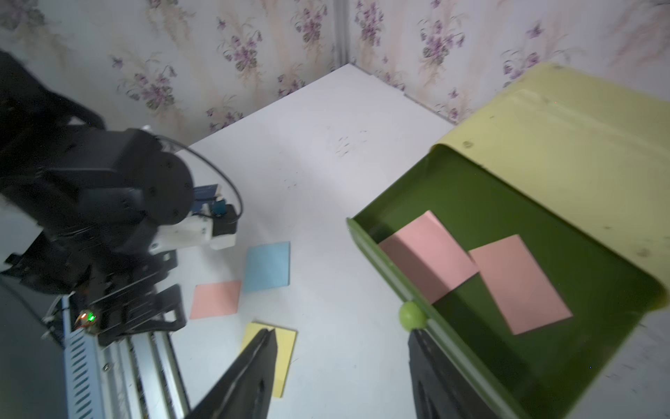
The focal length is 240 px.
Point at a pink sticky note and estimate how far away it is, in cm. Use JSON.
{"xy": [529, 301], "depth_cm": 21.5}
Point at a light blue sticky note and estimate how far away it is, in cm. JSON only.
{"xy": [266, 274], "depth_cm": 40.9}
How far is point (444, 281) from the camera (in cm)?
23.6
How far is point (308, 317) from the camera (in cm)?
36.7
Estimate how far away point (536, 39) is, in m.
0.414
